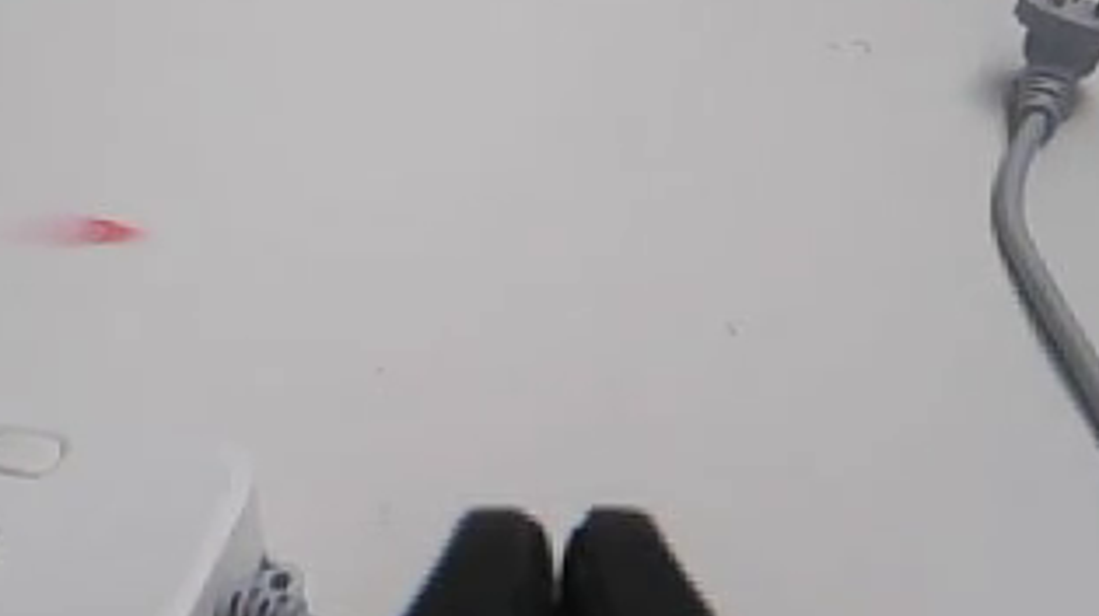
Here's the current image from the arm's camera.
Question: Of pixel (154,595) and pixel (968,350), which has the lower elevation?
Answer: pixel (968,350)

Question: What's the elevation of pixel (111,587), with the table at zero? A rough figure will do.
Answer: ~0.03 m

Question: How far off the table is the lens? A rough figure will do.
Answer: ~0.26 m

